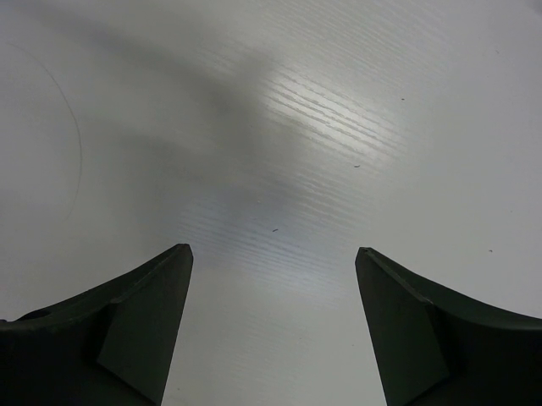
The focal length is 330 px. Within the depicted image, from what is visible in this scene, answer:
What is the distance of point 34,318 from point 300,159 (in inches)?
6.32

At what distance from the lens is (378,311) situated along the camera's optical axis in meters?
0.116

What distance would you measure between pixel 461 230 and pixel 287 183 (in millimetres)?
130

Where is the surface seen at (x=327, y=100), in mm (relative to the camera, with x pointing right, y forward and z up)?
(30, 197, 63)

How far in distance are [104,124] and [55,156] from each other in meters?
0.036

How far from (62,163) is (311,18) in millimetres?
167

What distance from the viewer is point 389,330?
106 mm

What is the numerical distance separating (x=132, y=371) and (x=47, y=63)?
0.569 feet

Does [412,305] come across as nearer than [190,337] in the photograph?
Yes

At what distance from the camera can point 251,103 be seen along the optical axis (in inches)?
7.64

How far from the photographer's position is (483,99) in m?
0.205

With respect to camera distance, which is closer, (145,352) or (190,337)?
(145,352)

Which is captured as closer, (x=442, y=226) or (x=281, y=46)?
(x=281, y=46)

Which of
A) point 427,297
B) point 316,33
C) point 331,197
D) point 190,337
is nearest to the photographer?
point 427,297

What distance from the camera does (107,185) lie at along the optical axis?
0.664 ft

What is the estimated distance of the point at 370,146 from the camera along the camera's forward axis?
20.9 cm

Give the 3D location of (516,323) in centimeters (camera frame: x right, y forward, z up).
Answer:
(4.7, 6.5, -2.3)

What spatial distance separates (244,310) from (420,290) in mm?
170

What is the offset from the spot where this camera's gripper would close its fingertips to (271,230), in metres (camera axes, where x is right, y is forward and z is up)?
(-0.001, 0.073, 0.006)

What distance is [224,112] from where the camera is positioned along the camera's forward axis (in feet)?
0.637

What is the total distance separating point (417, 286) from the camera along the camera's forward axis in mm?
95

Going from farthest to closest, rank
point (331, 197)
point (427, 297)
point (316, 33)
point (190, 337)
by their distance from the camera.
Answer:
1. point (190, 337)
2. point (331, 197)
3. point (316, 33)
4. point (427, 297)

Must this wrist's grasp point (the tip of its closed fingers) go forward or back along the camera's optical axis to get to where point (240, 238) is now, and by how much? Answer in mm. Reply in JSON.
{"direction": "forward", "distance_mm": 73}

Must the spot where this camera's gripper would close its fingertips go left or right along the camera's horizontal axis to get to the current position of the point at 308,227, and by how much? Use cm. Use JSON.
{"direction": "right", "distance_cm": 2.4}

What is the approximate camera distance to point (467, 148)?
0.703 ft

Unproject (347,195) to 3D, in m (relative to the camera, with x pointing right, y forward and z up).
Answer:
(0.046, 0.218, 0.007)

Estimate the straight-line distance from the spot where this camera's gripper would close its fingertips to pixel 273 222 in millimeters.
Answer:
72
